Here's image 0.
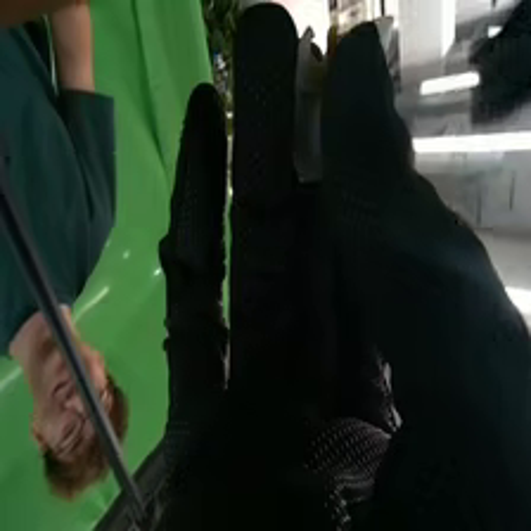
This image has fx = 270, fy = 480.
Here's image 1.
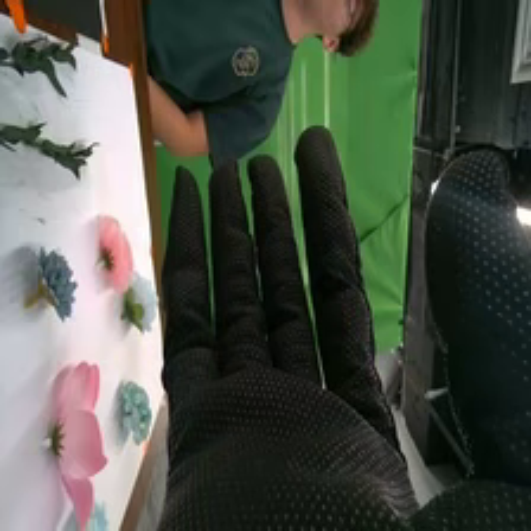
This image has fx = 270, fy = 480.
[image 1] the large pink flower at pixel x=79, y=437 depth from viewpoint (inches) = 8.0
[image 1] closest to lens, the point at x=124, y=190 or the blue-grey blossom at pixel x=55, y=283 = blue-grey blossom at pixel x=55, y=283
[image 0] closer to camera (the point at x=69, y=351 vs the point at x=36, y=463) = point at x=69, y=351
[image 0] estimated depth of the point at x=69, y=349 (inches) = 11.3
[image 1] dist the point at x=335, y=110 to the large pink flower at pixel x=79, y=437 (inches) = 49.6
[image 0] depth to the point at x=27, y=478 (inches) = 37.5
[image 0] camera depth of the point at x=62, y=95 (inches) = 24.1
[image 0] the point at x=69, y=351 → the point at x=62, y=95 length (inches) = 19.6
